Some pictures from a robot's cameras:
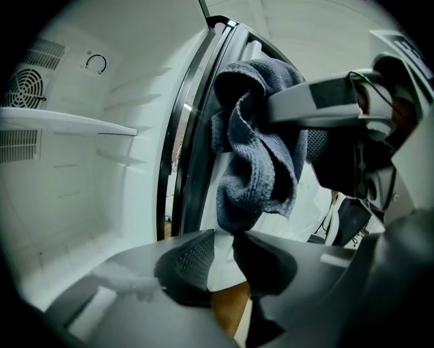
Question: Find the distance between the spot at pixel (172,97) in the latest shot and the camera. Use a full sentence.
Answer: From the lens, the spot at pixel (172,97) in the latest shot is about 10 centimeters away.

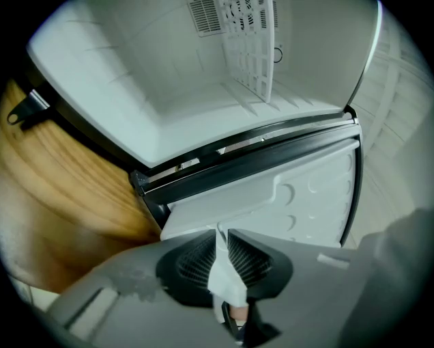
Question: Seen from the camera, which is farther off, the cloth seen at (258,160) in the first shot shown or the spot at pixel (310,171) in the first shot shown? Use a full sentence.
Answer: Seen from the camera, of the cloth seen at (258,160) in the first shot shown and the spot at pixel (310,171) in the first shot shown the further one is the spot at pixel (310,171) in the first shot shown.

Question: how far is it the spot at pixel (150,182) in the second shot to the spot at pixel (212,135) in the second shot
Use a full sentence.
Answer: The 3D distance between the spot at pixel (150,182) in the second shot and the spot at pixel (212,135) in the second shot comes to 12 centimeters.

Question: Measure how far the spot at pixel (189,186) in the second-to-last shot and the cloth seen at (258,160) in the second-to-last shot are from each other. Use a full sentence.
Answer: The distance from the spot at pixel (189,186) in the second-to-last shot to the cloth seen at (258,160) in the second-to-last shot is 7 centimeters.

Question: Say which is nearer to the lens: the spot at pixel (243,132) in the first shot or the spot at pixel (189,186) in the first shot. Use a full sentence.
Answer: Between the spot at pixel (243,132) in the first shot and the spot at pixel (189,186) in the first shot, the one closer to the camera is the spot at pixel (243,132) in the first shot.

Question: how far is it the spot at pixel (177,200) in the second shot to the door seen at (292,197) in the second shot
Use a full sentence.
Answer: A straight line from the spot at pixel (177,200) in the second shot to the door seen at (292,197) in the second shot would be 17 centimeters long.

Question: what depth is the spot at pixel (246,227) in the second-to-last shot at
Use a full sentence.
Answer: The depth of the spot at pixel (246,227) in the second-to-last shot is 9 centimeters.

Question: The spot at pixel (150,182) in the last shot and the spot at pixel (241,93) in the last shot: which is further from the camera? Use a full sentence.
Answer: Out of the spot at pixel (150,182) in the last shot and the spot at pixel (241,93) in the last shot, the one further from the camera is the spot at pixel (241,93) in the last shot.

